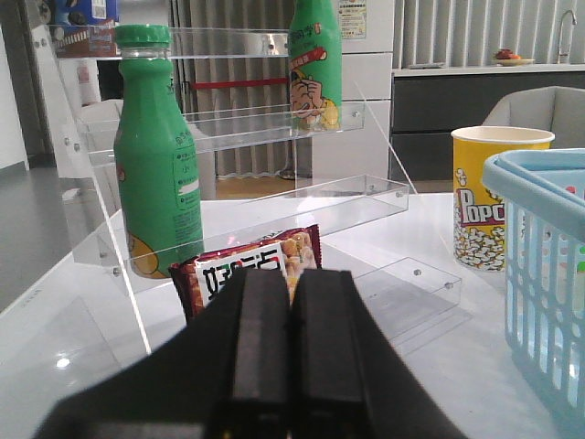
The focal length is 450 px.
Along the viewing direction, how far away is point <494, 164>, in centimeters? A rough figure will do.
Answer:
Approx. 38 centimeters.
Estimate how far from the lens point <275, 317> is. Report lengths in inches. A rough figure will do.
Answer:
Approx. 4 inches.
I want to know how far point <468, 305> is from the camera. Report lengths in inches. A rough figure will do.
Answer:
Approx. 21 inches.
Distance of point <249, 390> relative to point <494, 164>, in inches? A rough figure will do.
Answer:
Approx. 14 inches.
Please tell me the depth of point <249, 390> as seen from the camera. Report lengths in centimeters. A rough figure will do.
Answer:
Approx. 7 centimeters.
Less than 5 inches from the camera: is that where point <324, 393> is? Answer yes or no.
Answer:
Yes.
